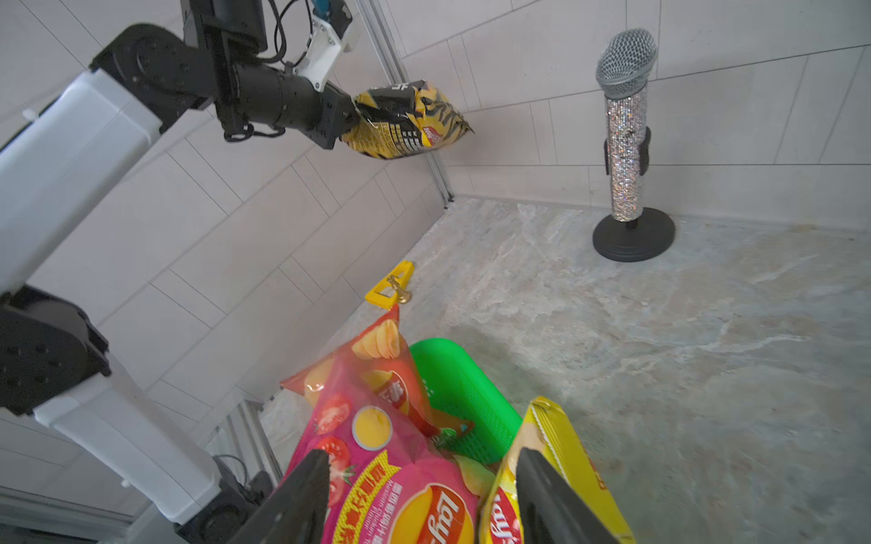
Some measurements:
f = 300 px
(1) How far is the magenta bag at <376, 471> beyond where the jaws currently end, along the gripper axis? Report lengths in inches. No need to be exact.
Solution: 5 inches
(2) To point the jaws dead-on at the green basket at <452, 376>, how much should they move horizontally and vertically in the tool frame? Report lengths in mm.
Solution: Right by 40 millimetres, then down by 212 millimetres
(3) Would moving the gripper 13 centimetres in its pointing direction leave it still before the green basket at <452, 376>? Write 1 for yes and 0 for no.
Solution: 1
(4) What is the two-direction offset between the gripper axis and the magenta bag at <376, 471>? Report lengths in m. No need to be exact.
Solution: Left by 0.04 metres, then down by 0.18 metres
